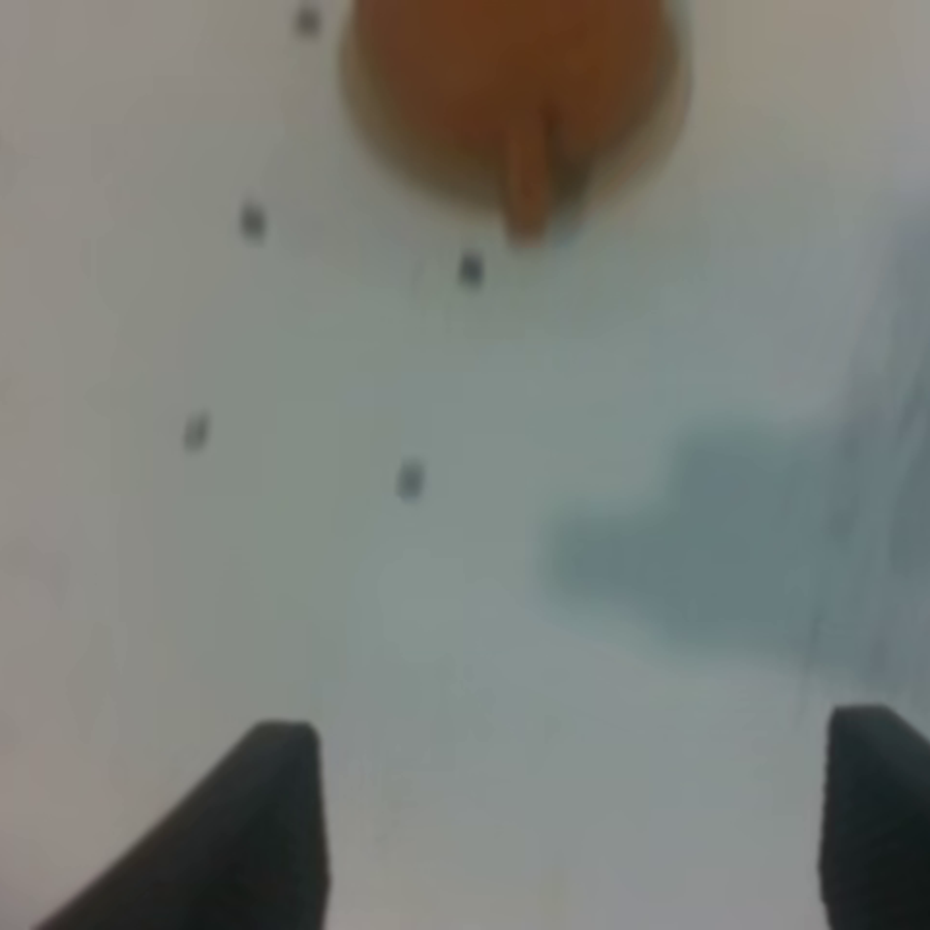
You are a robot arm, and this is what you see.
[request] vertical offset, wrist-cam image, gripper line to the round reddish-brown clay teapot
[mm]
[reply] 45 mm up
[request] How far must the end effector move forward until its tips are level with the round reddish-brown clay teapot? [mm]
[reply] 242 mm
